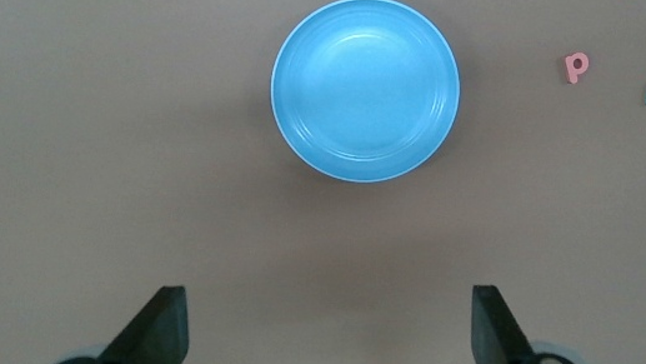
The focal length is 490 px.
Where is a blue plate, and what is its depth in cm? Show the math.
Position in the image: (364, 79)
Edge pixels: (271, 90), (459, 90)
Size in pixels = 459 − 271 = 188 px
Real size ≈ 19.6 cm
Distance from the camera = focal length × real size ÷ size in pixels = 490 × 19.6 ÷ 188 = 51.1 cm
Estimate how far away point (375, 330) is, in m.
0.603
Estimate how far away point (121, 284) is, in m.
0.570
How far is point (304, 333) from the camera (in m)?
0.599
